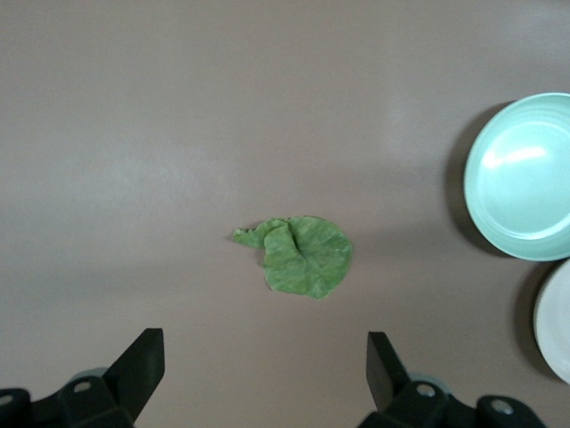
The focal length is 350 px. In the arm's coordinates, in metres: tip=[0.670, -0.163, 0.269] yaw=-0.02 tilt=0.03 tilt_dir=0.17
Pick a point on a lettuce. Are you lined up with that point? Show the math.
Lettuce: pixel (303, 258)
Spot straight below the gripper: (274, 251)
Gap right in the picture ≈ 0.035 m
Gap up in the picture ≈ -0.010 m
Picture right, in the arm's axes = (cos(yaw), sin(yaw)) = (cos(-0.02), sin(-0.02)) = (1.000, -0.020)
Picture up, in the arm's axes = (-sin(yaw), cos(yaw)) = (0.020, 1.000)
Move = gap right · picture right + gap up · picture up = 0.035 · (1.000, -0.020) + (-0.010) · (0.020, 1.000) = (0.035, -0.011) m
New position = tip + move = (0.670, -0.163) + (0.035, -0.011) = (0.705, -0.174) m
Length of the move = √(0.035² + (-0.011)²) = 0.037 m
Lined up (within 0.02 m)? 0.037 ≥ 0.02, so no
